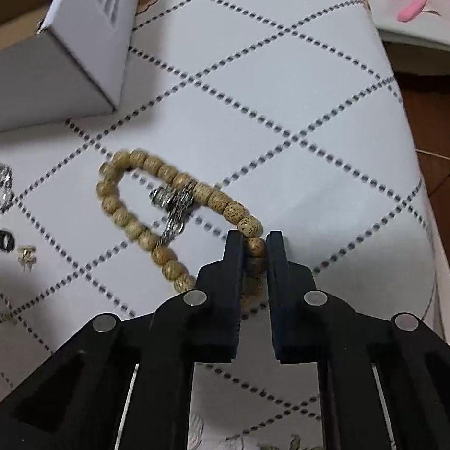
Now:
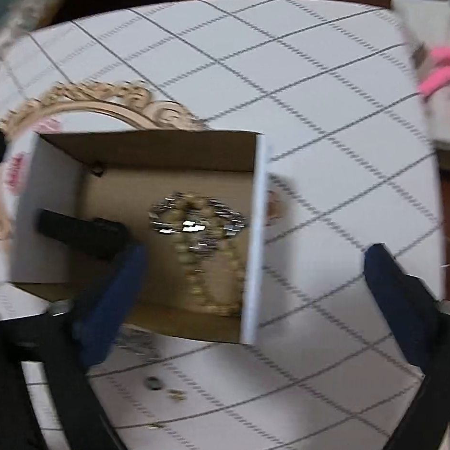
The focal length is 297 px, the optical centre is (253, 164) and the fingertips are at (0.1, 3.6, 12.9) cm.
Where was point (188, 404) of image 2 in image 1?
[40, 268]
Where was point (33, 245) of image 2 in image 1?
out of view
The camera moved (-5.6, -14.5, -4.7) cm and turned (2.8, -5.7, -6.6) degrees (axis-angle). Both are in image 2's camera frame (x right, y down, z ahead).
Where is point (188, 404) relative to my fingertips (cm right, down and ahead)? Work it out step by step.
In image 1: (40, 268)
Lens distortion: too large to triangulate
Depth ≈ 17.7 cm
Right of the camera ≈ -5.3 cm
Down from the camera ≈ 19.4 cm
Offset = (right, down, depth) − fingertips = (-5.3, 19.4, 17.7) − (0.1, 3.6, 12.9) = (-5.4, 15.8, 4.8) cm
Between the fingers? no
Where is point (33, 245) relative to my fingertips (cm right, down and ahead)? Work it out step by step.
In image 1: out of view, so can't triangulate
Depth ≈ 17.5 cm
Right of the camera ≈ -16.9 cm
Down from the camera ≈ 6.2 cm
Offset = (right, down, depth) − fingertips = (-16.9, 6.2, 17.5) − (0.1, 3.6, 12.9) = (-17.0, 2.6, 4.6) cm
Between the fingers? no
